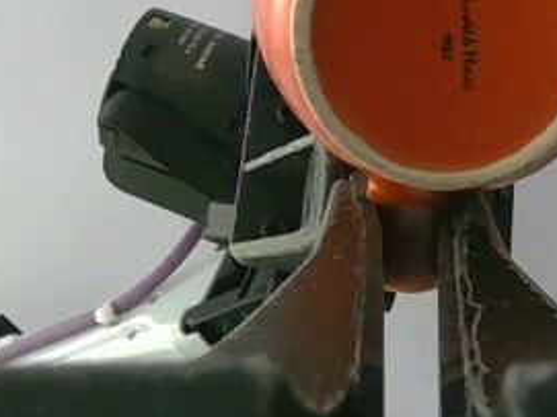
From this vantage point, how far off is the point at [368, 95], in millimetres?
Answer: About 105 mm from the camera.
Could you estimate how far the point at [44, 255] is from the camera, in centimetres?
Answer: Approximately 88.6 cm.
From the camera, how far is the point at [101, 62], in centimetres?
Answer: The depth is 78.9 cm.
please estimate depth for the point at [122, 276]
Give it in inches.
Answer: 34.5 in from the camera.
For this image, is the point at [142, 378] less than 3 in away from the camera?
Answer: Yes.
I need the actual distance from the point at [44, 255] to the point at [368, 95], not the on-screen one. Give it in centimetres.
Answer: I'd say 81.4 cm.
